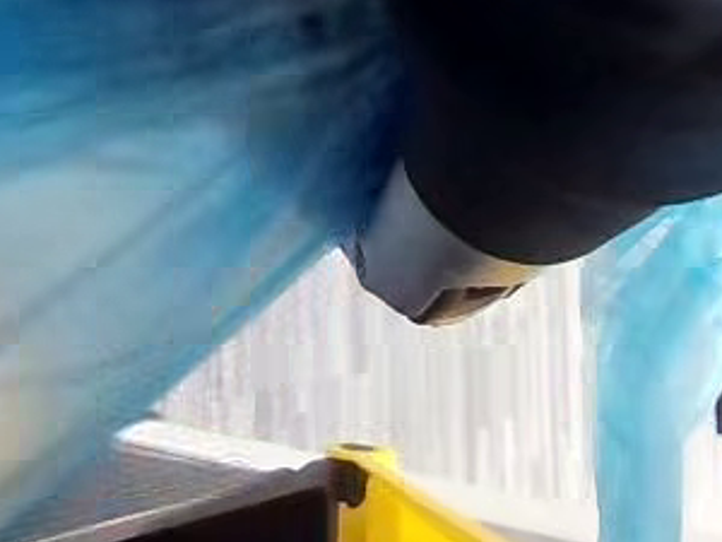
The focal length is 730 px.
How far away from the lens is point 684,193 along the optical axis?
76mm

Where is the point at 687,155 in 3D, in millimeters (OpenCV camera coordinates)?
(32, -11, 69)

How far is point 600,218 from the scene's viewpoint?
0.268 feet

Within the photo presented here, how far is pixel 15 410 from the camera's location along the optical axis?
13.6cm

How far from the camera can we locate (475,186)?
8.5 centimetres

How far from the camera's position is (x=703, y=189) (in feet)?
0.25

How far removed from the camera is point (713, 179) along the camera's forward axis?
73 millimetres

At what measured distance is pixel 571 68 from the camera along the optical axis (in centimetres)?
6.1

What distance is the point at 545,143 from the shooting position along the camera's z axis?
72 mm

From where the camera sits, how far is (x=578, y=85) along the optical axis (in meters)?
0.06

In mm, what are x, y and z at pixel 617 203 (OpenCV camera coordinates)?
(28, -7, 78)

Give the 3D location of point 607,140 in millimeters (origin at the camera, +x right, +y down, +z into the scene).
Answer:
(24, -13, 68)
